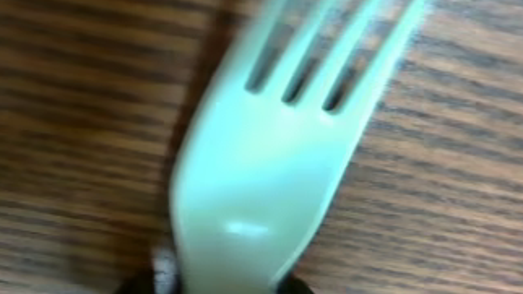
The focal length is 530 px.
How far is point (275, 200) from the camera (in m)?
0.085
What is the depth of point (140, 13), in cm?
7.7
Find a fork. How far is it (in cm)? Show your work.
Location: (278, 122)
Edges: (185, 138), (327, 209)
Apparent size = √((327 − 185)² + (209 − 138)²) = 159 px
Physical size ≈ 2.6 cm
Distance from the camera = focal length × physical size ÷ apparent size = 530 × 2.6 ÷ 159 = 8.7 cm
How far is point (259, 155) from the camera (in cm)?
8.2
